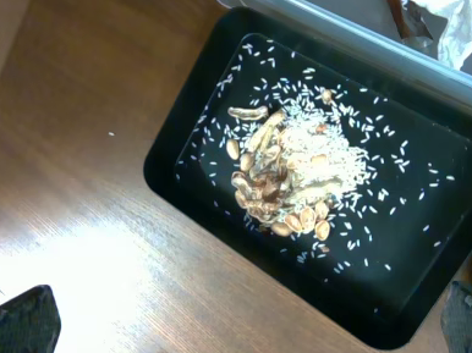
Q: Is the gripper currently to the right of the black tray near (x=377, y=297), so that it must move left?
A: Nope
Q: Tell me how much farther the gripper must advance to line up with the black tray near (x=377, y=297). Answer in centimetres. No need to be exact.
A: 18 centimetres
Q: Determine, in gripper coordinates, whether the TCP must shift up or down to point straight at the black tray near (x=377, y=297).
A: Down
